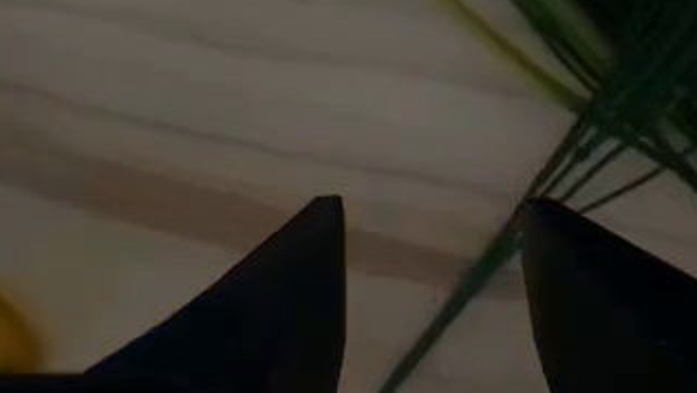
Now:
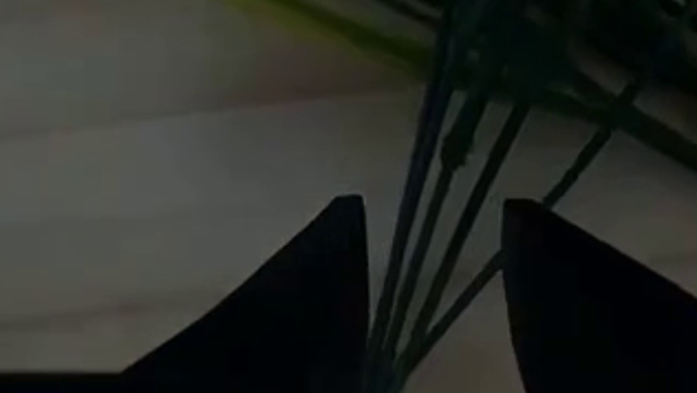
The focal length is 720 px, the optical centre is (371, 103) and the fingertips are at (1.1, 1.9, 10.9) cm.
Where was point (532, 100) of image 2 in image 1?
[631, 143]
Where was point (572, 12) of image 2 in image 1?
[667, 106]
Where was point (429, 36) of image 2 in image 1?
[585, 95]
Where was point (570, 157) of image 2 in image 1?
[640, 174]
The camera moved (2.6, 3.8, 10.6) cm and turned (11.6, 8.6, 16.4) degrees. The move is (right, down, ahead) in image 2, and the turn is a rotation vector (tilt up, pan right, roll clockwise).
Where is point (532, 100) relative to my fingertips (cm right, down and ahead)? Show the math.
Match in image 1: (631, 143)
Lens distortion: small
Corrected for the turn = (631, 143) rotated by (-11.6, -8.6, -16.4) degrees = (541, 227)
Parallax in y = 227 - 100 = 127 px
Pixels from centre = 227 - 103 = 124 px
Depth = (focal length × move down - pixels from centre × move ahead) / parallax = (720 × 3.8 - 124 × 10.6) / 127 = (2736 - 1314.4) / 127 = 1421.6 / 127 = 11.2 cm
Right of the camera = (x - centre x) × depth / focal length = (532 - 371) × 11.2 / 720 = 2.5 cm
Down from the camera = (y - centre y) × depth / focal length = (100 - 103) × 11.2 / 720 = 0.0 cm
Offset = (right, down, depth) - fingertips = (2.5, 0.0, 11.2) - (1.1, 1.9, 10.9) = (1.4, -1.9, 0.3) cm
Between the fingers? maybe
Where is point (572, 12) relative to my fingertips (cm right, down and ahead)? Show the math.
Match in image 1: (667, 106)
Lens distortion: small
Corrected for the turn = (667, 106) rotated by (-11.6, -8.6, -16.4) degrees = (560, 182)
Parallax in y = 182 - 12 = 170 px
Pixels from centre = 182 - 103 = 79 px
Depth = (focal length × move down - pixels from centre × move ahead) / parallax = (720 × 3.8 - 79 × 10.6) / 170 = (2736 - 837.4) / 170 = 1898.6 / 170 = 11.2 cm
Right of the camera = (x - centre x) × depth / focal length = (572 - 371) × 11.2 / 720 = 3.1 cm
Down from the camera = (y - centre y) × depth / focal length = (12 - 103) × 11.2 / 720 = -1.4 cm
Offset = (right, down, depth) - fingertips = (3.1, -1.4, 11.2) - (1.1, 1.9, 10.9) = (2.0, -3.3, 0.3) cm
Between the fingers? no
